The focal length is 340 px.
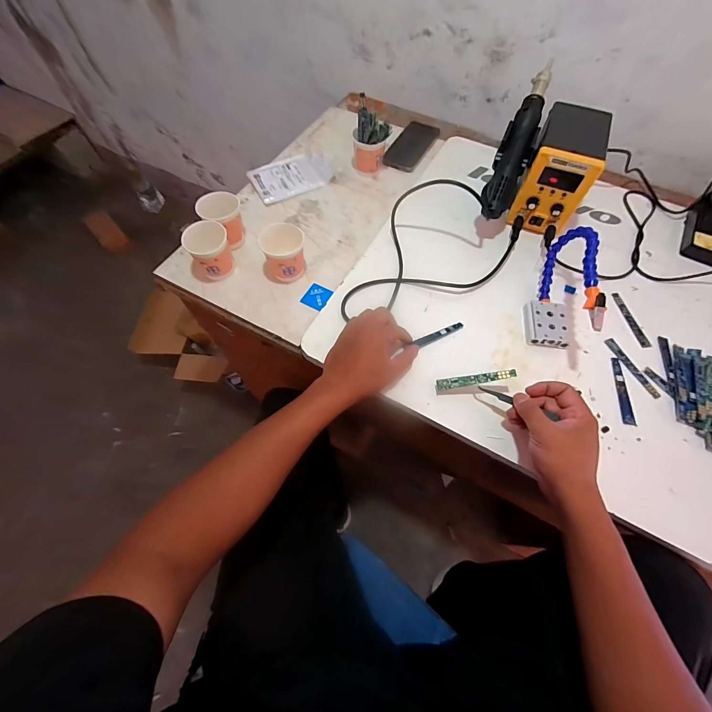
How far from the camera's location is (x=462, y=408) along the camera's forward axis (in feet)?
1.511

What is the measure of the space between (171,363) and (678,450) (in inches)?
50.31

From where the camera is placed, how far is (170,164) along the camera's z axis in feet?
4.782

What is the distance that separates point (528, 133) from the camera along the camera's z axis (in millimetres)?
541

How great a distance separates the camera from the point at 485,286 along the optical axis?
1.818 ft

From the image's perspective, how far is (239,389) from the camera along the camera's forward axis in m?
1.173

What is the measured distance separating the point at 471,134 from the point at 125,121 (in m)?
1.463

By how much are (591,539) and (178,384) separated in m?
1.192

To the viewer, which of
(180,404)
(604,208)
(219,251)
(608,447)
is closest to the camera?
(608,447)

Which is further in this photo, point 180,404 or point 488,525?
point 180,404

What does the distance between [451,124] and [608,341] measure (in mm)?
631

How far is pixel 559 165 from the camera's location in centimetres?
50.9

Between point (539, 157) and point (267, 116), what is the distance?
88.3cm

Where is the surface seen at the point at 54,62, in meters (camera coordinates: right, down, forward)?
(-1.188, -1.156, 1.323)

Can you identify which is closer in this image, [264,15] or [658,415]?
[658,415]

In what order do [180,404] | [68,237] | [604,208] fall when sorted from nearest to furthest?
1. [604,208]
2. [180,404]
3. [68,237]

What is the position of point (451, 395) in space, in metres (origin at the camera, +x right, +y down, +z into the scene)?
(0.133, 0.055, 0.467)

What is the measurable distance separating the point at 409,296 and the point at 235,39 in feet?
3.135

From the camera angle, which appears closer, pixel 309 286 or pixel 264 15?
pixel 309 286

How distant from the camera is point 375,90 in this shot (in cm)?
83.6

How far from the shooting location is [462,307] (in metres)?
0.533

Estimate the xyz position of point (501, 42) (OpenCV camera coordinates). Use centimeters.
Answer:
(28.5, -61.6, 66.0)

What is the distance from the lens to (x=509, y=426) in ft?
1.452
